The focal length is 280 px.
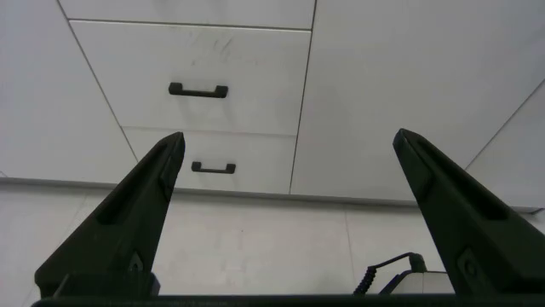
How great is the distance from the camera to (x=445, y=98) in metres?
0.490

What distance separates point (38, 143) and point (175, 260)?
1.405ft

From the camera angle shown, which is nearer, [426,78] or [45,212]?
[426,78]

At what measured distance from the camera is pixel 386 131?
551 millimetres

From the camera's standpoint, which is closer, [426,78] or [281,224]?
[426,78]

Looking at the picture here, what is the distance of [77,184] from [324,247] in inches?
29.43

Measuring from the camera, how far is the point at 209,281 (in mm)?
675

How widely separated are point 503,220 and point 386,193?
2.186 ft

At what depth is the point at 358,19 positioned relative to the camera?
39.8 centimetres

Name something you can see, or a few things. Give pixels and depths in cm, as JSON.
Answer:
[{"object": "drawers", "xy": [197, 89], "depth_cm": 50.6}]

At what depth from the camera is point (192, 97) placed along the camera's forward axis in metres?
0.521

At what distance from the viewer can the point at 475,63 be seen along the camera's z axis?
440 millimetres

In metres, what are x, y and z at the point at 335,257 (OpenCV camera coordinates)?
(0.167, 0.265, 0.727)

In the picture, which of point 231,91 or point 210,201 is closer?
point 231,91

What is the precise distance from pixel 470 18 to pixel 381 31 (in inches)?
4.80

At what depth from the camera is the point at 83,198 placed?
815 millimetres

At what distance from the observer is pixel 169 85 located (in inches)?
19.36

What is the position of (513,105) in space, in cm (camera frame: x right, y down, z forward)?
(43.4, -9.2, 49.5)
